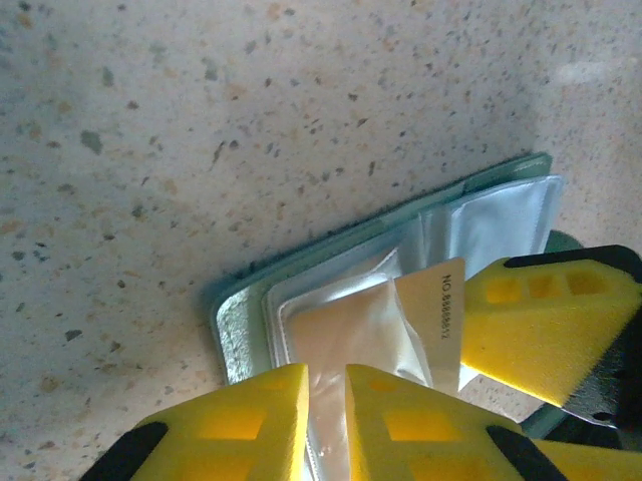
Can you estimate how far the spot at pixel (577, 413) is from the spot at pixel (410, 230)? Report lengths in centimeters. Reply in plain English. Around 9.2 cm, point to point.
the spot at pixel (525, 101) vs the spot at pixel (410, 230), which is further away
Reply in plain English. The more distant is the spot at pixel (525, 101).
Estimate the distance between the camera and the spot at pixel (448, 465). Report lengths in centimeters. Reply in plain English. Roughly 5.7 cm from the viewpoint.
